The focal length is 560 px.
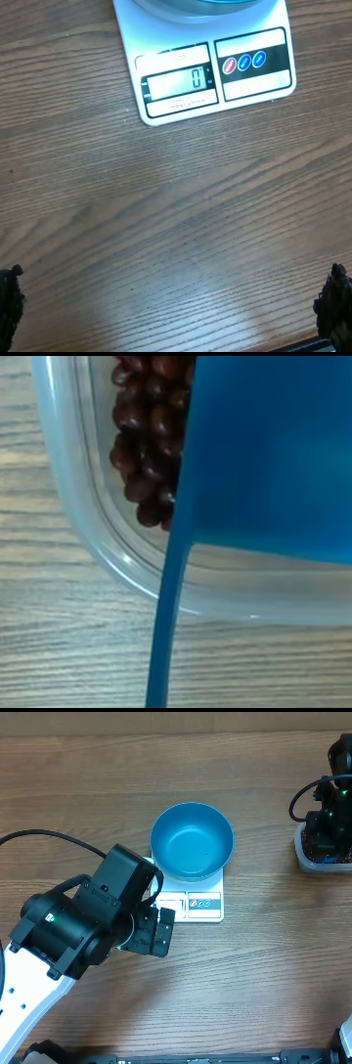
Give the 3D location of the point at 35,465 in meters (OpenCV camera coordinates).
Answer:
(-0.049, -0.023, 0.194)

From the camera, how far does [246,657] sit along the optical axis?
0.231 metres

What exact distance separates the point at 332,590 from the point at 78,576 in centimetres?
9.8

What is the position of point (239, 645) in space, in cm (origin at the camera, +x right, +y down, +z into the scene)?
(2.6, 4.7, 22.8)

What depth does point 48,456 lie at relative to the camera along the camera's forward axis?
0.631 ft

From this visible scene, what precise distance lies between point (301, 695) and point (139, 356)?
15.7 centimetres

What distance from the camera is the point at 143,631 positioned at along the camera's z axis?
0.226 meters

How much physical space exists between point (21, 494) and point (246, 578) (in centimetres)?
8.9

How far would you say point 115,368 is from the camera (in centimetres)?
17.2

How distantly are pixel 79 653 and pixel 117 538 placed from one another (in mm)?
59

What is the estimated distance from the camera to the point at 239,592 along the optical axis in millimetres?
216

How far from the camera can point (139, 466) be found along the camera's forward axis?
0.176 metres

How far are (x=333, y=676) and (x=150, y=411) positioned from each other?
0.139 m

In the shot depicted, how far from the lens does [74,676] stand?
0.780 ft

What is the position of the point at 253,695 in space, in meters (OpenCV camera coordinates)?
(0.034, 0.071, 0.241)

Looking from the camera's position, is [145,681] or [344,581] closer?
[344,581]

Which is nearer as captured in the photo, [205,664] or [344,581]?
[344,581]

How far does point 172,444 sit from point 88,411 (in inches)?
1.28

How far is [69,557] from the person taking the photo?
0.211 m

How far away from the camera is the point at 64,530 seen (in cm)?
20.6
